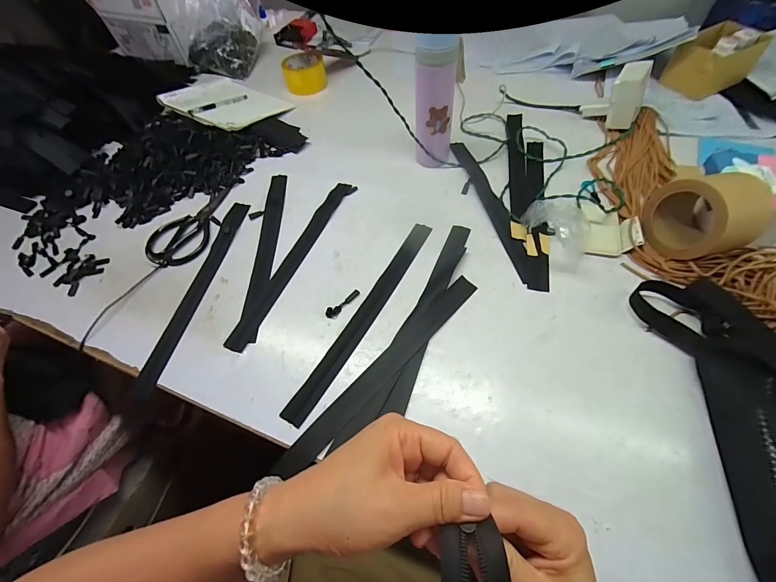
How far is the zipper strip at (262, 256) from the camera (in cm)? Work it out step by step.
Opposite edges: (276, 175), (245, 317)
Physical span ≈ 24.3 cm
Span in pixels = √((276 - 245)² + (317 - 175)²) = 145 px
Focal length ≈ 330 px
Distance = focal length · physical span / span in pixels = 330 · 24.3 / 145 = 55.3 cm
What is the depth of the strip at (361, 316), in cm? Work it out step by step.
Opposite edges: (429, 226), (288, 422)
Physical span ≈ 34.6 cm
Span in pixels = √((429 - 288)² + (422 - 226)²) = 241 px
Distance = focal length · physical span / span in pixels = 330 · 34.6 / 241 = 47.4 cm
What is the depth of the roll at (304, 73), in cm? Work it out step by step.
Opposite edges: (282, 72), (326, 72)
Physical span ≈ 11.1 cm
Span in pixels = 326 - 282 = 44 px
Distance = focal length · physical span / span in pixels = 330 · 11.1 / 44 = 83.2 cm
